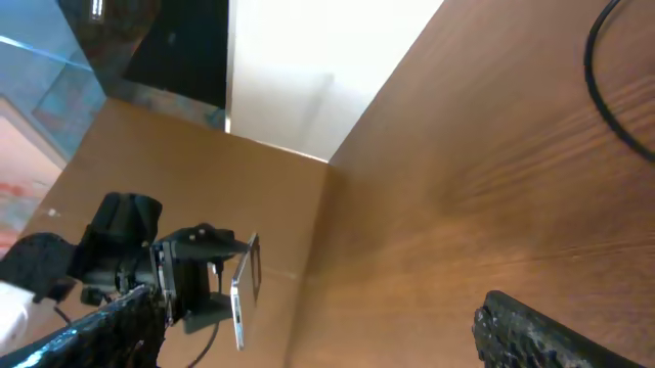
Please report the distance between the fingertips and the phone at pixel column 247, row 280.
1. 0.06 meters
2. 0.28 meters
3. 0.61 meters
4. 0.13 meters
2
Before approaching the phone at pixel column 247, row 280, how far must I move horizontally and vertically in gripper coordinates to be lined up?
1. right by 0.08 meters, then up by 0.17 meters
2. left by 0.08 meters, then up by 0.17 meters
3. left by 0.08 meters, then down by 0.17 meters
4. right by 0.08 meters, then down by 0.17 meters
3
